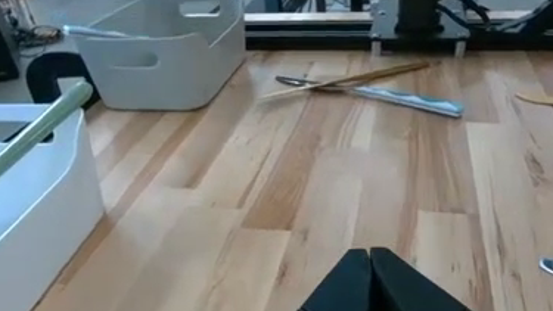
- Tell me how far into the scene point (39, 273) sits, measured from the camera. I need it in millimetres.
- 309 millimetres
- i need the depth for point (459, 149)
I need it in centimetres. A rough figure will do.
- 41 centimetres
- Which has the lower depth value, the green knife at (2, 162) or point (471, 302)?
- point (471, 302)
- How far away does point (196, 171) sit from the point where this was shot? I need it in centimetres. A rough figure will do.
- 42 centimetres
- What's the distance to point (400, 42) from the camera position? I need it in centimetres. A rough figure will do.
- 61 centimetres
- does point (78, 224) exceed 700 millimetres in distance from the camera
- nope
